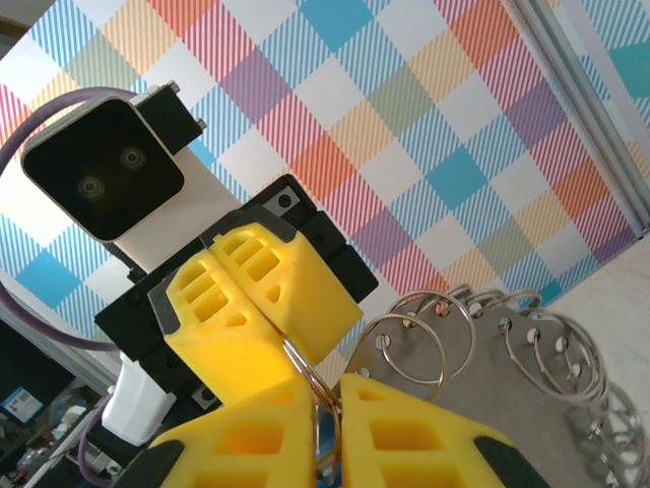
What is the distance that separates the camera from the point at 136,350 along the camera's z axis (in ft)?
0.518

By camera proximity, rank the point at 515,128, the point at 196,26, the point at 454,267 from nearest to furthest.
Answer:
the point at 196,26
the point at 515,128
the point at 454,267

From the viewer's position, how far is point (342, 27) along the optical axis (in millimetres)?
641

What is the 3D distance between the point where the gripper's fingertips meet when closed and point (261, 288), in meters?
0.034

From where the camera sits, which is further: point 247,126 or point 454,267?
point 454,267

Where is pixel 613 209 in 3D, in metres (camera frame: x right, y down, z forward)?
(0.574, -0.069, 0.772)

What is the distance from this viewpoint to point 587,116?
690 millimetres

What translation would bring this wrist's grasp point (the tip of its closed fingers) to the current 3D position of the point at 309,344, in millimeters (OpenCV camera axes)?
(-4, -11, 6)

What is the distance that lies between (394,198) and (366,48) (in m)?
0.258

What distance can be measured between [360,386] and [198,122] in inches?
5.18

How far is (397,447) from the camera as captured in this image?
73 mm

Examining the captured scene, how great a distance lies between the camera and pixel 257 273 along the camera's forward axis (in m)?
0.119

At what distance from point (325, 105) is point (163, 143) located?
56.4 centimetres

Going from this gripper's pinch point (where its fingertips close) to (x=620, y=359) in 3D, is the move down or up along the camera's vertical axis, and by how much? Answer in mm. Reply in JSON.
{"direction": "down", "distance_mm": 134}

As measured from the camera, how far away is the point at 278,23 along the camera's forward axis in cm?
63.3

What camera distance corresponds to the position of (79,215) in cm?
14.3

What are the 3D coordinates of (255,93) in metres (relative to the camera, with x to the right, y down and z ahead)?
(-0.108, -0.253, 0.662)

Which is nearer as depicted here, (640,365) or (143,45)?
(640,365)

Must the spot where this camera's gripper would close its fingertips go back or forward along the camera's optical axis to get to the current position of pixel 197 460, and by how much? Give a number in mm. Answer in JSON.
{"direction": "back", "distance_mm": 34}

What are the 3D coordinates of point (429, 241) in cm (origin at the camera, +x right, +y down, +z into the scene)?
(20.8, -0.7, 76.1)

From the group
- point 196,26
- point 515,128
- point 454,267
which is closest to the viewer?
point 196,26

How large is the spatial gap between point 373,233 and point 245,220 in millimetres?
613

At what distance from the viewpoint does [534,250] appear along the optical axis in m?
0.786

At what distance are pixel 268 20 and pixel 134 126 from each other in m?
0.580

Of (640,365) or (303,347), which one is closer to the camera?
(303,347)

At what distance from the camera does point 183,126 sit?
16.0 centimetres

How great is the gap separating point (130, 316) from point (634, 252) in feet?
2.773
